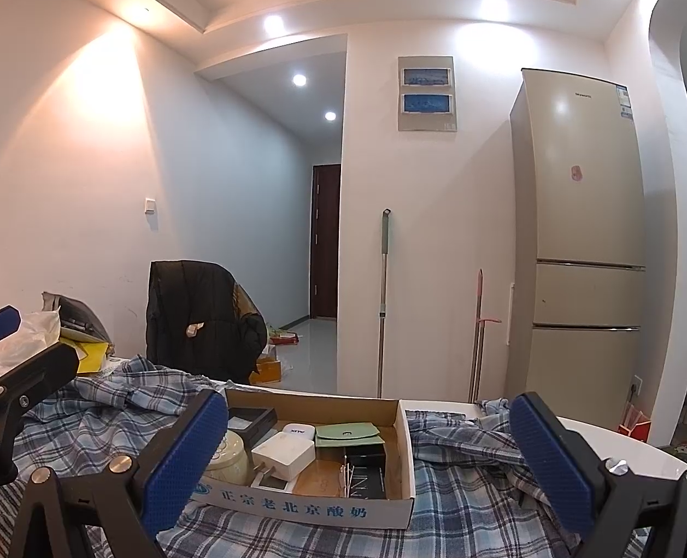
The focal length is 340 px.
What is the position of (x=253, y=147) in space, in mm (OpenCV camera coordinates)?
(-923, -1329, 3141)

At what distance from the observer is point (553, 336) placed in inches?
43.12

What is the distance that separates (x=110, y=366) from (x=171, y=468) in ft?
1.946

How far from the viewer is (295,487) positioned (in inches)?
10.18

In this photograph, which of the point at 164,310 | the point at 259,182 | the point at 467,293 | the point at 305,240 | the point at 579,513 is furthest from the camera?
the point at 305,240

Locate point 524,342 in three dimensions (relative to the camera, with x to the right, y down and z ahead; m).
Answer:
(0.751, 0.259, 1.236)

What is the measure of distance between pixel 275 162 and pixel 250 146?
1.812 ft

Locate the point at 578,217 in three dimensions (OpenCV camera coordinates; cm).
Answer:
(88.4, -24.6, 103.3)

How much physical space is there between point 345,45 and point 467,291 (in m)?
1.804

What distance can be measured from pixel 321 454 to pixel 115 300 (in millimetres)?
1939

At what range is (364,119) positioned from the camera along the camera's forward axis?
176.0 cm

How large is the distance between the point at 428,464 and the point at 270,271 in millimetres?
3480

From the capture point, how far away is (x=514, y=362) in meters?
1.420

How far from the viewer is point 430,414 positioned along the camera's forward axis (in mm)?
435

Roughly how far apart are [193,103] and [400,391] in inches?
100.33

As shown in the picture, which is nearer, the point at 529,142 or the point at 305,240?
the point at 529,142

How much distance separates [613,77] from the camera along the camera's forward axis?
1.267 meters

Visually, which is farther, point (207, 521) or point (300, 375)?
point (300, 375)

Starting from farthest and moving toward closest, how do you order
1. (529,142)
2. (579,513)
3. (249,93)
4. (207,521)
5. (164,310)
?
(249,93) → (164,310) → (529,142) → (207,521) → (579,513)

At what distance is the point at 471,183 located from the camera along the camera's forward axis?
1.607 metres

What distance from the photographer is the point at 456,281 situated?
1652 millimetres

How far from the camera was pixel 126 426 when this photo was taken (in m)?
0.325
